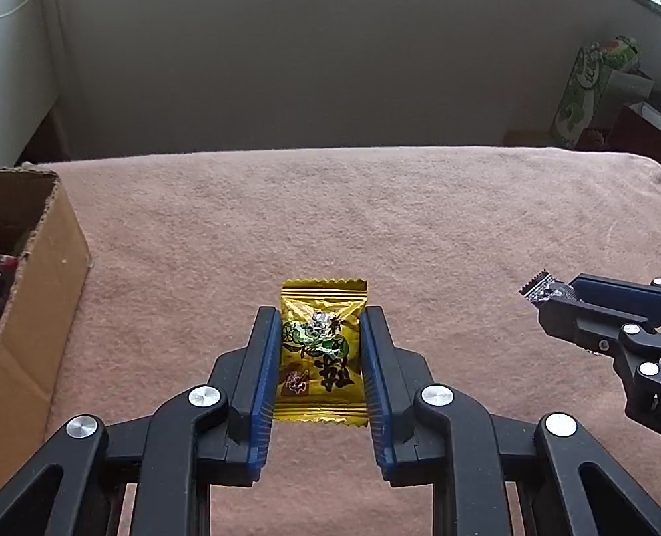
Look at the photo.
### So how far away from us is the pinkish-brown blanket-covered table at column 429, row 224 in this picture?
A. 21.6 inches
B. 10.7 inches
B

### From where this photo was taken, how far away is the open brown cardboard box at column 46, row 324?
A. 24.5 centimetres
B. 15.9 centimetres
B

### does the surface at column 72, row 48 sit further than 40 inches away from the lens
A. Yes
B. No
B

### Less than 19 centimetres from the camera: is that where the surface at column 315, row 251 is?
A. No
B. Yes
A

